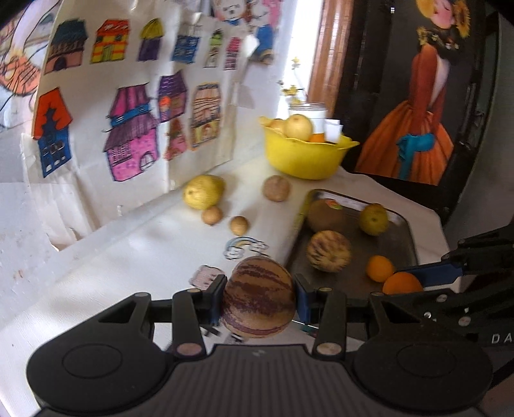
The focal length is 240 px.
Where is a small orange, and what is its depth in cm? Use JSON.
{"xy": [402, 283], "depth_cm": 14.3}
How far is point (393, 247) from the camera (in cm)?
34.8
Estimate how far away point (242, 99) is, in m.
0.425
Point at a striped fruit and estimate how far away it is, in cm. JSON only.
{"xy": [257, 306], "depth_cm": 11.5}
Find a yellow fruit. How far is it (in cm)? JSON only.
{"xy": [202, 193], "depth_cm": 32.6}
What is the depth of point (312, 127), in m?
0.406
